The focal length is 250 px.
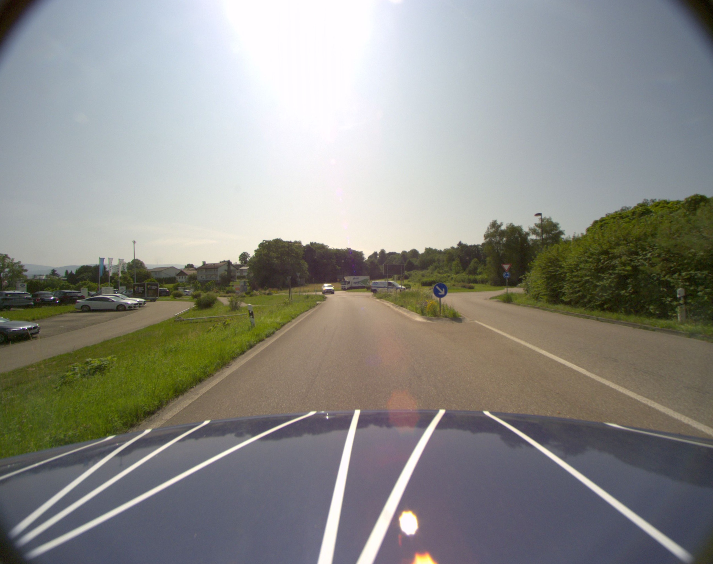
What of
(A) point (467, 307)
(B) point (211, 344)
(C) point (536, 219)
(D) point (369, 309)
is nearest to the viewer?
(B) point (211, 344)

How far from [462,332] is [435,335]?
1.10m

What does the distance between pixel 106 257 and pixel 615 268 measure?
70.6m

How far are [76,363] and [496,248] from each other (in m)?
78.7

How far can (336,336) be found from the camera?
309 inches

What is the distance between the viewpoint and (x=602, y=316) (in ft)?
32.9

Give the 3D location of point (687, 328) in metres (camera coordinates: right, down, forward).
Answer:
(9.58, 1.27, 7.28)

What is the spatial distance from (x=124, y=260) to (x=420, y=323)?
6637 centimetres

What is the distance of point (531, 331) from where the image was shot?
864cm

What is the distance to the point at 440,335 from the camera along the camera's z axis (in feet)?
25.6

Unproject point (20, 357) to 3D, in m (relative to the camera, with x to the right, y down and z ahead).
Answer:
(-14.83, 3.19, 11.01)

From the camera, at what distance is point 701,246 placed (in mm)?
7570

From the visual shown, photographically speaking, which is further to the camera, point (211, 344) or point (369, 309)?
point (369, 309)

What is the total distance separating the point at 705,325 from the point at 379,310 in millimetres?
12005

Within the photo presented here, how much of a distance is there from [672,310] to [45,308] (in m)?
39.9

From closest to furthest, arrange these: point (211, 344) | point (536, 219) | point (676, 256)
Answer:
1. point (211, 344)
2. point (676, 256)
3. point (536, 219)

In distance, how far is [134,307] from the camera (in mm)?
25138

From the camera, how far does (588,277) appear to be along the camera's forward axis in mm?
10108

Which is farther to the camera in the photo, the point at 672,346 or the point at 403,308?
the point at 403,308

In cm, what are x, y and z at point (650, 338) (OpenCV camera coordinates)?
(837, 155, 718)

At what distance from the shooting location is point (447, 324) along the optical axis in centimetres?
907

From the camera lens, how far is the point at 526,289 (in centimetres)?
1799

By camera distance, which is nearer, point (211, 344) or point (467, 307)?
point (211, 344)
